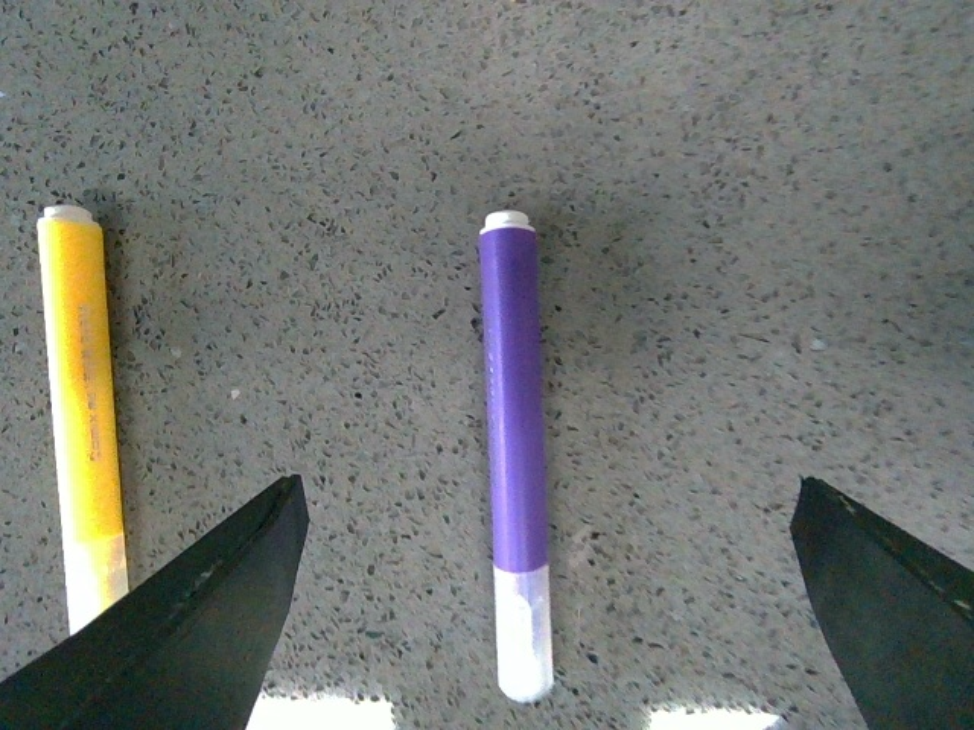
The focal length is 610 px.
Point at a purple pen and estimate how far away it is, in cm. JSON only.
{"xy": [509, 244], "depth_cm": 16.0}
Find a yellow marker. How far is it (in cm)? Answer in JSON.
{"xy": [72, 250], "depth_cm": 16.9}
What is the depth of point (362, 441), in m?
0.17
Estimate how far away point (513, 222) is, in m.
0.16
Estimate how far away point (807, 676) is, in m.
0.16
